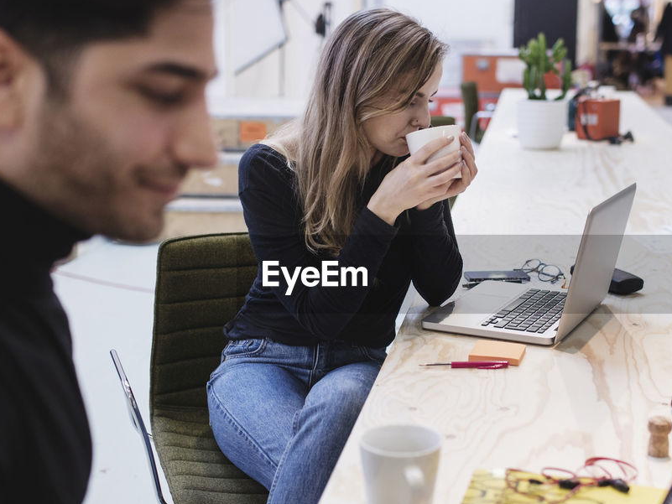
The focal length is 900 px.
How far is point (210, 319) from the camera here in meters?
1.96

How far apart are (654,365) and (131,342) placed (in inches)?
100

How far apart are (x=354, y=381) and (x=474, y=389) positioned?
0.85ft

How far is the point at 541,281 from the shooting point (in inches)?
77.3

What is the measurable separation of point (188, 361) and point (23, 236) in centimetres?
122

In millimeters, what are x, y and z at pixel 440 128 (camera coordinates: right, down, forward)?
(198, -235, 1714)

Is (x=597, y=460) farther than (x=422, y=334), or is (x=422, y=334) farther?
(x=422, y=334)

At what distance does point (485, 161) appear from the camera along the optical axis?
11.1 ft

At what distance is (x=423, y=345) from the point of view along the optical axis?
1589 mm

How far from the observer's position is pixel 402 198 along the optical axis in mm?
1661

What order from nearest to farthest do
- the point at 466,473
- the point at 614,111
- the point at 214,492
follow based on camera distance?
1. the point at 466,473
2. the point at 214,492
3. the point at 614,111

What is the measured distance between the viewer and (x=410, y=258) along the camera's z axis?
6.04ft

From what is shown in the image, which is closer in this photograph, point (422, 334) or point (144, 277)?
point (422, 334)

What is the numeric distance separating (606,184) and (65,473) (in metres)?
2.43

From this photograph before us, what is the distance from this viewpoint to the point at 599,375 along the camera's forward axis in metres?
1.42

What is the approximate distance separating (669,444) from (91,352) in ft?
9.14

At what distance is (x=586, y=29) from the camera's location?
13.7m

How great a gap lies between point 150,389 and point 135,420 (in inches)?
5.2

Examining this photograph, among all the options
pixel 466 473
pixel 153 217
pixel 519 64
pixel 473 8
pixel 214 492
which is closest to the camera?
pixel 153 217

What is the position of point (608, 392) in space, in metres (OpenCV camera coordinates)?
(0.42, 0.22, 1.35)

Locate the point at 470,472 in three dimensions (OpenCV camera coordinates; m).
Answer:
(0.17, 0.27, 1.11)

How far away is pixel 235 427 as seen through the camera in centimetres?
163

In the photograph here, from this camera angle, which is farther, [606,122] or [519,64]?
[519,64]
